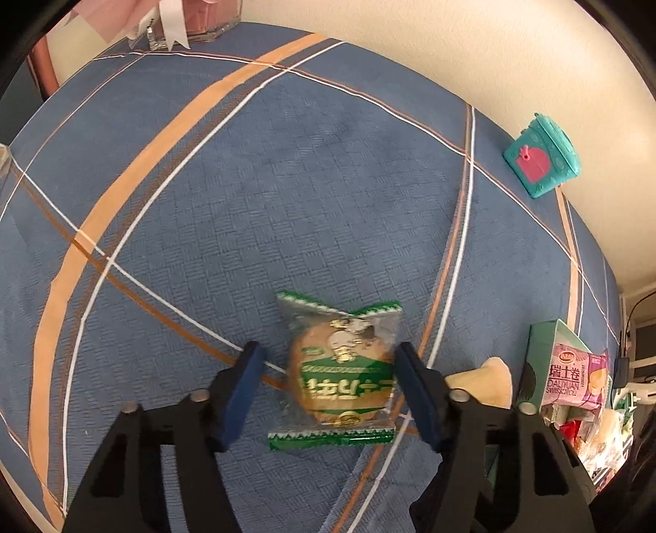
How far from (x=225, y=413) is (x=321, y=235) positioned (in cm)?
10.5

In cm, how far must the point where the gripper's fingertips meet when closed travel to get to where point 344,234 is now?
6.5

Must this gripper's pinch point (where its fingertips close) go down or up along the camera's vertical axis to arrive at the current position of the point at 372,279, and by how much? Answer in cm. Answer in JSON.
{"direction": "up", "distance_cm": 3.6}

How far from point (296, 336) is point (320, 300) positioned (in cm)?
2.5

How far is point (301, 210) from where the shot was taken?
0.143 metres

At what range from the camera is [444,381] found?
82 mm

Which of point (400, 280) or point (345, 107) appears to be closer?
point (400, 280)

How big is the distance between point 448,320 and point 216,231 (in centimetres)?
15.0

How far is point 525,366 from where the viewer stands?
0.152m

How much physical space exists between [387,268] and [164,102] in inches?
9.09

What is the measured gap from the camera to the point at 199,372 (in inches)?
4.30

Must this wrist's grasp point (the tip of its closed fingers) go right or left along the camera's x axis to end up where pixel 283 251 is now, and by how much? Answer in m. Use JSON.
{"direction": "left", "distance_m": 0.023}

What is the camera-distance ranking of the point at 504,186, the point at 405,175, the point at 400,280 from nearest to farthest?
1. the point at 400,280
2. the point at 405,175
3. the point at 504,186

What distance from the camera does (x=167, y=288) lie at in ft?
0.377

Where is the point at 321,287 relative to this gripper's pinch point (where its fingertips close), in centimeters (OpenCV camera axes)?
(-0.3, -3.2, 0.4)

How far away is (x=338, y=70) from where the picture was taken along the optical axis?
0.193 metres

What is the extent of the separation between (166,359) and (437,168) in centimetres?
22.8

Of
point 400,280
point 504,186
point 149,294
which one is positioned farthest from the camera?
point 504,186

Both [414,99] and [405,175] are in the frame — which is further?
[414,99]

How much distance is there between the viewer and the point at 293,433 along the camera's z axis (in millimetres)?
97

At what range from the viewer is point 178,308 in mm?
114

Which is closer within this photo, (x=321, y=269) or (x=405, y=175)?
(x=321, y=269)

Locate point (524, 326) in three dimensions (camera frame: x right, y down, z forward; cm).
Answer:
(16.6, 3.8, 16.2)

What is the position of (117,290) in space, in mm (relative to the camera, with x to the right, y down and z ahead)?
(-119, 5, 106)

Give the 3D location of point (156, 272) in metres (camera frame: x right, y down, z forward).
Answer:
(-0.093, -0.005, 0.115)

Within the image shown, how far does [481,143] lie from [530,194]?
0.294 ft

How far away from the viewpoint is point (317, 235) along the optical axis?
0.462 feet
